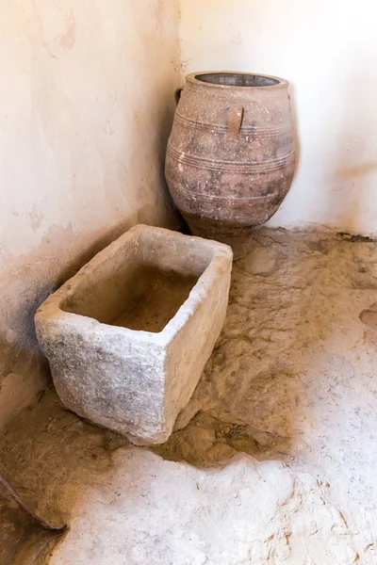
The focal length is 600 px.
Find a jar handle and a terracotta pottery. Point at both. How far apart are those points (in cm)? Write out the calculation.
Jar handle: pixel (235, 122), depth ~ 274.8 cm
Terracotta pottery: pixel (231, 154), depth ~ 281.2 cm
Offset across the image ~ 13.3 cm
Depth offset = 281.2 - 274.8 = 6.4 cm
Total distance = sqrt(offset across the image**2 + depth offset**2) = sqrt(13.3**2 + 6.4**2) = 14.8 cm
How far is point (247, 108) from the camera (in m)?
2.77
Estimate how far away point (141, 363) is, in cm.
213.8
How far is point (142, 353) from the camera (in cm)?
211.6
